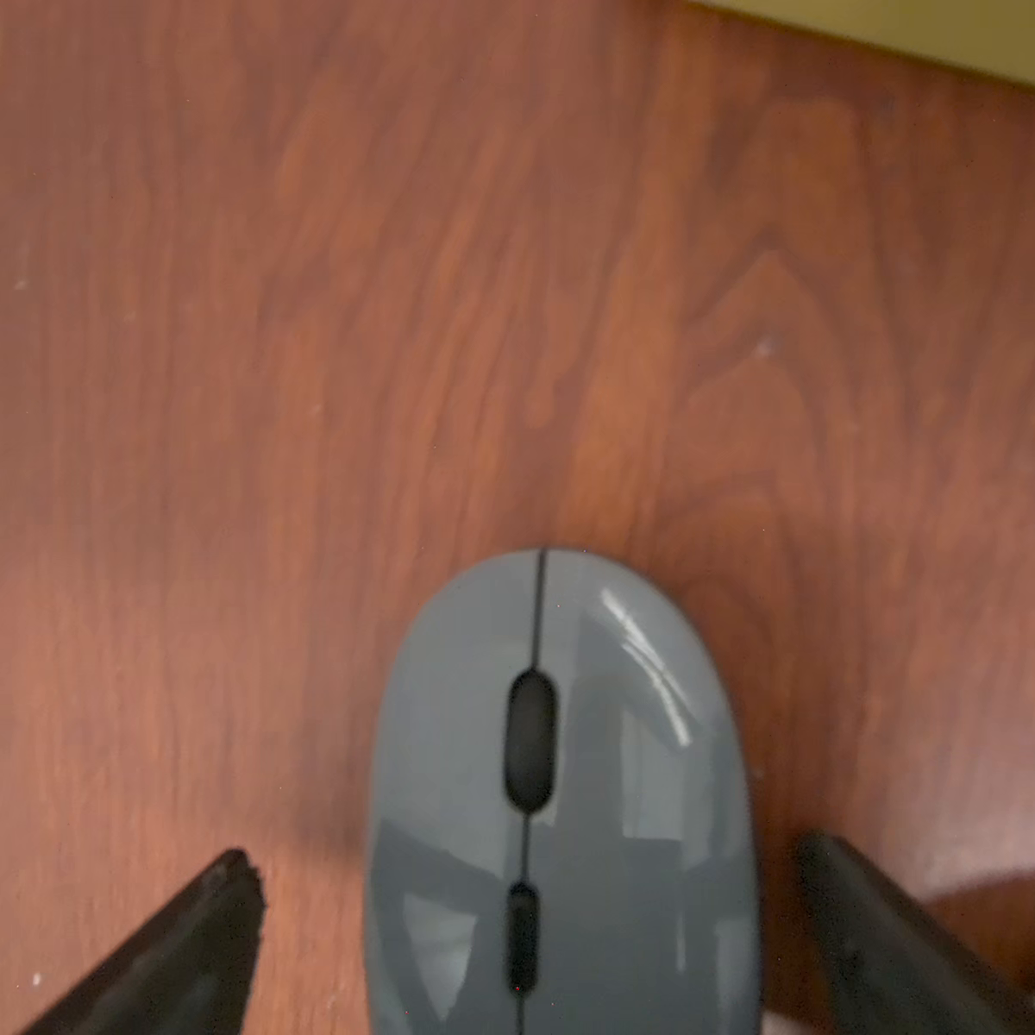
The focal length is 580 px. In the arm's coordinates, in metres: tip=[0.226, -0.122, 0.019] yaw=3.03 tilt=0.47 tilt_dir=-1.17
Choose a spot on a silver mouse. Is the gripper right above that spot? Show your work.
Silver mouse: at (628, 789)
Spot straight below the gripper: (538, 860)
Error right in the image ~ 0.014 m
Error up in the image ~ 0.015 m
Image right, in the arm's axes = (cos(yaw), sin(yaw)) = (cos(3.03), sin(3.03)) = (-0.994, 0.111)
Image up, in the arm's axes = (-sin(yaw), cos(yaw)) = (-0.111, -0.994)
Move = error right * image right + error up * image up = 0.014 * (-0.994, 0.111) + 0.015 * (-0.111, -0.994) = (-0.016, -0.013) m
New position = tip + move = (0.226, -0.122) + (-0.016, -0.013) = (0.210, -0.135) m
Length of the move = sqrt((-0.016)**2 + (-0.013)**2) = 0.021 m
Lined up (within 0.02 m)? 0.021 >= 0.02, so no
